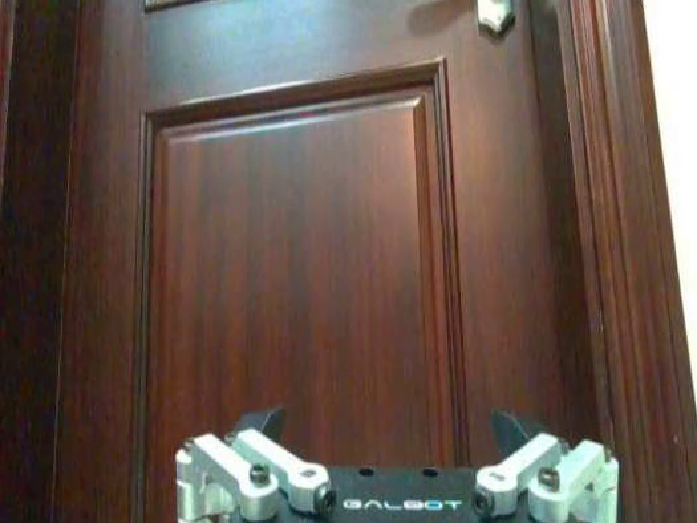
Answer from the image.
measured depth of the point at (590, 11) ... 46.1cm
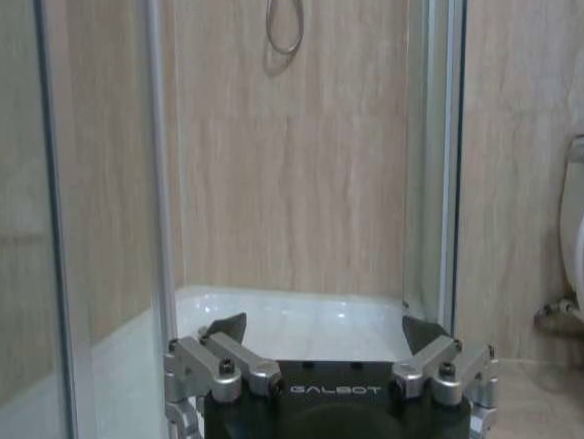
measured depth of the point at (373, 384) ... 13.1cm
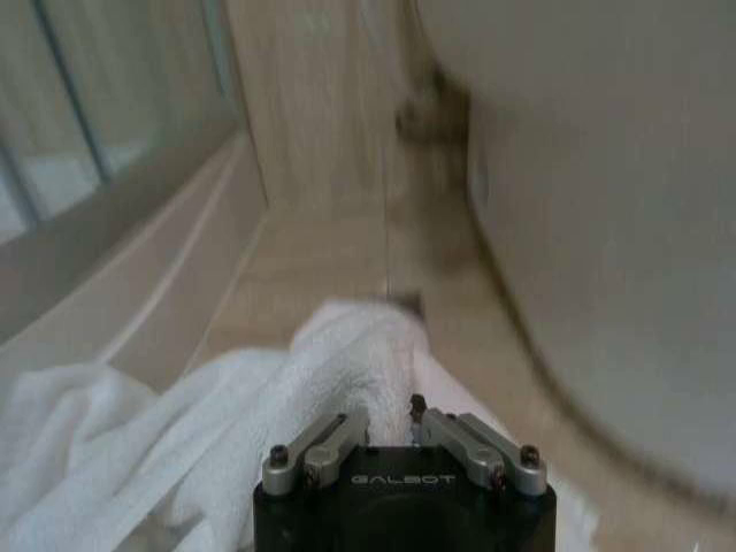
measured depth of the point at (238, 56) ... 67.1cm
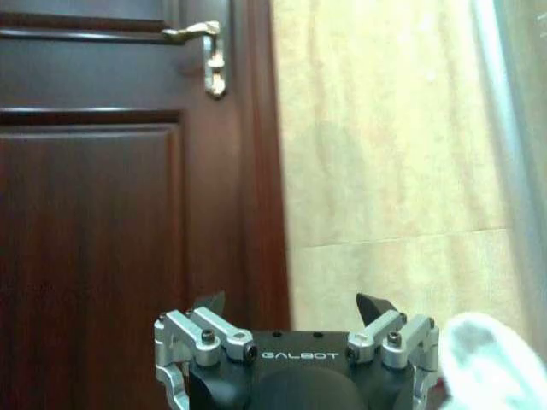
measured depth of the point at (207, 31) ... 67.2cm
